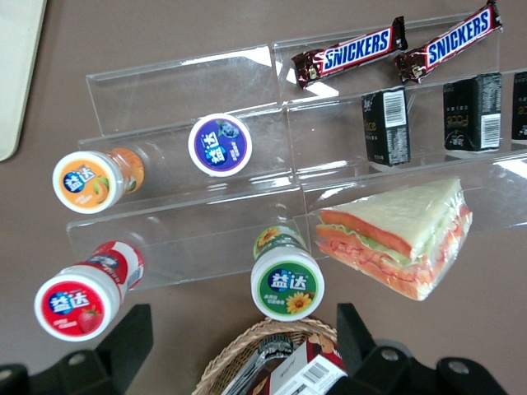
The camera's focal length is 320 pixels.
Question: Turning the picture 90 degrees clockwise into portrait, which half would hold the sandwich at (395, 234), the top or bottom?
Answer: bottom

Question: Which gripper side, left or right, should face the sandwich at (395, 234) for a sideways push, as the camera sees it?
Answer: right

